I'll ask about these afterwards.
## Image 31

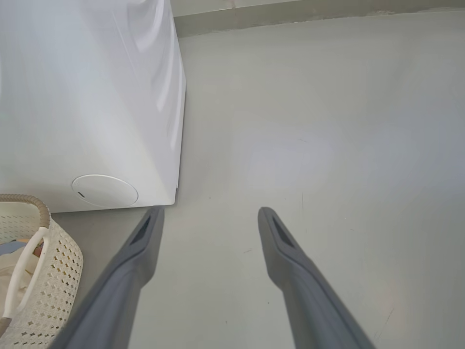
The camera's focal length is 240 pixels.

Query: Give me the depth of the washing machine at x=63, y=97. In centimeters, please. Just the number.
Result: 22.2
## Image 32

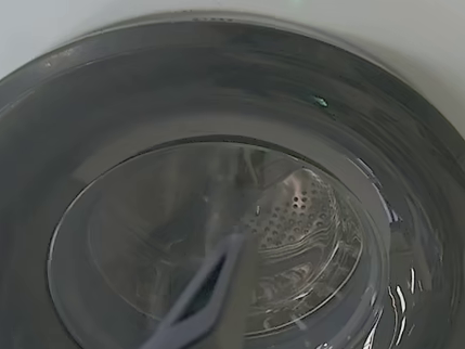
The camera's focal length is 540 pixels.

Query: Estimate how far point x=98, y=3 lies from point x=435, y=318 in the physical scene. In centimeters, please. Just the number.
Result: 35.8
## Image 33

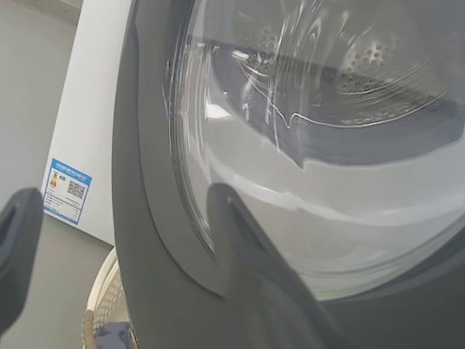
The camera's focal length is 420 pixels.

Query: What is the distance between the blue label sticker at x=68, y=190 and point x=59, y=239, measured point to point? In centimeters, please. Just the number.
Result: 9.5
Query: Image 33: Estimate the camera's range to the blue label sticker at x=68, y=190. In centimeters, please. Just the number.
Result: 57.9
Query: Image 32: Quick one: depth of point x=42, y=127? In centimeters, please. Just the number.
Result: 37.3
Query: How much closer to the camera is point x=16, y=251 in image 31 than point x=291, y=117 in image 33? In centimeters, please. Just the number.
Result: 18.7
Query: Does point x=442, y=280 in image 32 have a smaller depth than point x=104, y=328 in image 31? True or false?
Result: false
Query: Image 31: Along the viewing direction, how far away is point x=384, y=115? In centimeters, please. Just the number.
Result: 55.1
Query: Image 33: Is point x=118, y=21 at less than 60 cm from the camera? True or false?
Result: true
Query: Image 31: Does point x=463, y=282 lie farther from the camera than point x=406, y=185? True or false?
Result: false
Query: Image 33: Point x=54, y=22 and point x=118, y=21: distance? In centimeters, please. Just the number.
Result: 85.1
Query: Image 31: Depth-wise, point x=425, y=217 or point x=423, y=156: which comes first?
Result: point x=425, y=217
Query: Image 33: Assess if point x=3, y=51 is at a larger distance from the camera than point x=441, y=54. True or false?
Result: true
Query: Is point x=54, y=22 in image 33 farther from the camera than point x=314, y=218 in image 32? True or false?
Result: true
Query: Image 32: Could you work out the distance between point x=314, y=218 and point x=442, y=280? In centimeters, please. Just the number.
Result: 13.1
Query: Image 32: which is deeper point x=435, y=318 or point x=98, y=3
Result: point x=435, y=318
